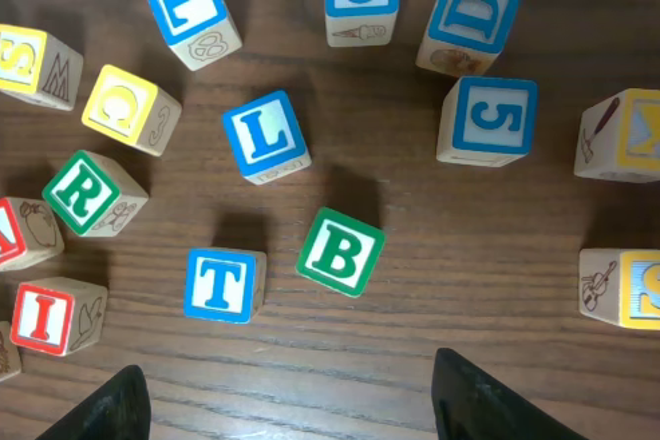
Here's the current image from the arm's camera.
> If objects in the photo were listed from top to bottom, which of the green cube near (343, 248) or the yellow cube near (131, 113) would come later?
The green cube
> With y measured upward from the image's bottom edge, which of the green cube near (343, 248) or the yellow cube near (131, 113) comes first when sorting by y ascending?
The green cube
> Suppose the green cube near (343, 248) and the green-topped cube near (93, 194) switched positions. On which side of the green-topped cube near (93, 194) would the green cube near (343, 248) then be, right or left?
Left
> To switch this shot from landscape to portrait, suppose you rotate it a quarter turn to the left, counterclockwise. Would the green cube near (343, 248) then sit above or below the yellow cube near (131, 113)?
Above
